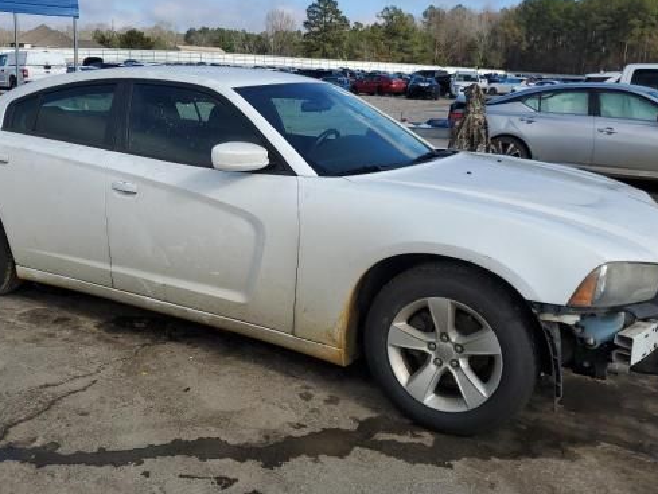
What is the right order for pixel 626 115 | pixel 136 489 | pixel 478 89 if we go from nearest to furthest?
pixel 136 489 < pixel 478 89 < pixel 626 115

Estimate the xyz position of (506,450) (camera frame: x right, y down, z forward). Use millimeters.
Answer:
(766, 877, 3117)

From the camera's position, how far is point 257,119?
3.63 m

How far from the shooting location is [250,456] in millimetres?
2981

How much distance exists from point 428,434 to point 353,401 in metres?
0.44

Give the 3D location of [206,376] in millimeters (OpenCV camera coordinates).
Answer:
(-644, 677, 3721)

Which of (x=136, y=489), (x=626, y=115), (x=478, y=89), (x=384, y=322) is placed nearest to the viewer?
(x=136, y=489)

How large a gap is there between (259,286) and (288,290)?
0.17 meters

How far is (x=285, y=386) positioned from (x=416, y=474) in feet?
3.13

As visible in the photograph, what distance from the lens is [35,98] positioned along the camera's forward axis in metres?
4.43

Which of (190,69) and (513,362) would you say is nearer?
(513,362)

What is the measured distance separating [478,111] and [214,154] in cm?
538

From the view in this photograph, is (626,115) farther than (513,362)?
Yes

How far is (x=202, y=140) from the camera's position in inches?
148

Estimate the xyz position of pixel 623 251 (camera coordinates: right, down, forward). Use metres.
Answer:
(1.20, 0.02, 2.93)

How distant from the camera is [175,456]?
2959mm

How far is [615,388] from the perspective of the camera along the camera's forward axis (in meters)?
3.78

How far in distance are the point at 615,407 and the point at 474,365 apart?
0.91 meters

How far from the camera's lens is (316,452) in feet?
9.98

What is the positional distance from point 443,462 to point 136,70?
279 cm

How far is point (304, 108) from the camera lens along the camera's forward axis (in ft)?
13.2

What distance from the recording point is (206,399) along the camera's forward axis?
3472 mm

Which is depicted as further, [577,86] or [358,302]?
[577,86]
